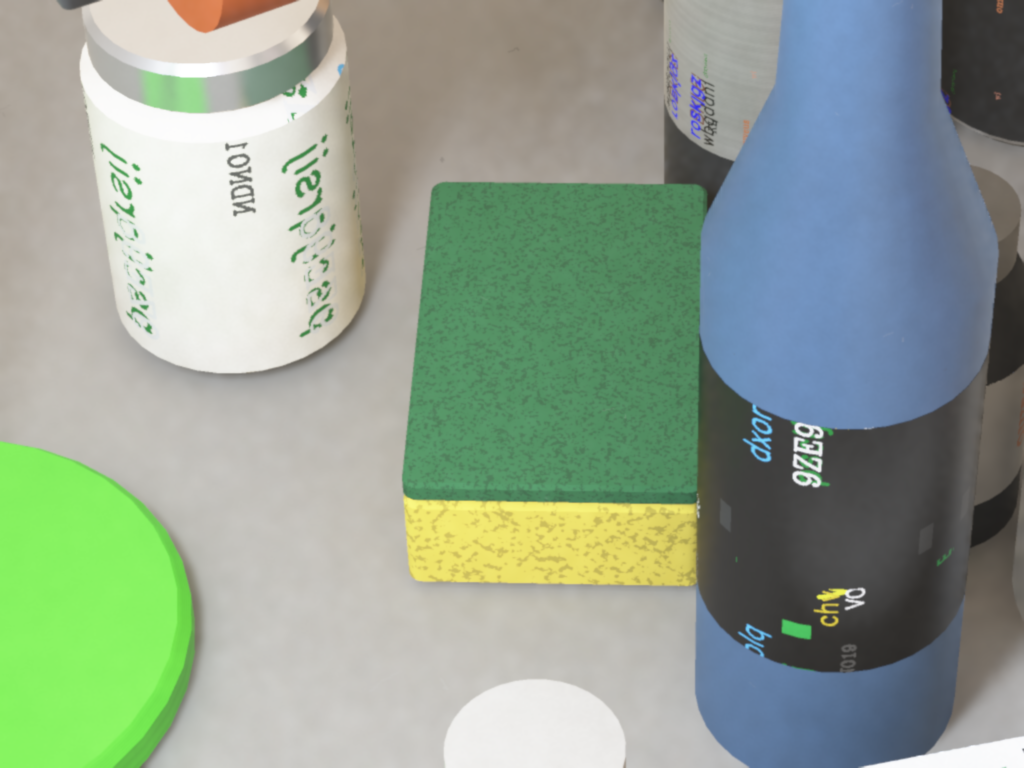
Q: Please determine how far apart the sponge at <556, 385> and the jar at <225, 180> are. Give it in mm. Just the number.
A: 93
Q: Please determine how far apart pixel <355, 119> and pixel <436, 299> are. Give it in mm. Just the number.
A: 119
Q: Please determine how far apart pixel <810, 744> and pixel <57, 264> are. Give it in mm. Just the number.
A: 260
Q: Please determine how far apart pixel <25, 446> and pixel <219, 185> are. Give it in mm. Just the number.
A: 82
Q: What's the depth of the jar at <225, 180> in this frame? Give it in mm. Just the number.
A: 792
